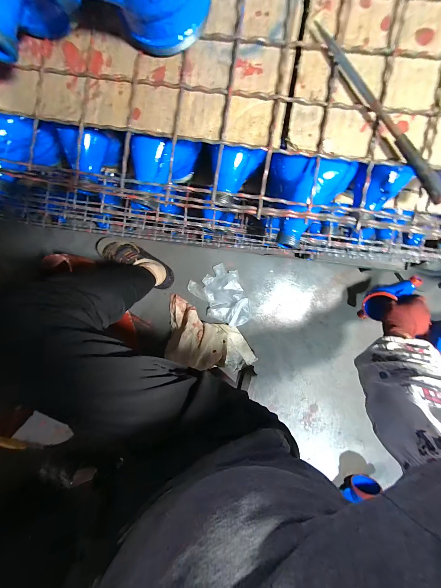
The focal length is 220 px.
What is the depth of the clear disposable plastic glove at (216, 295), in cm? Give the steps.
Edge pixels: (213, 266), (246, 323)
Physical size ≈ 19.6 cm
Size in the image = √((246 − 213)² + (323 − 266)²) = 66 px
Depth = focal length × physical size ÷ size in the image = 220 × 19.6 ÷ 66 = 65.3 cm
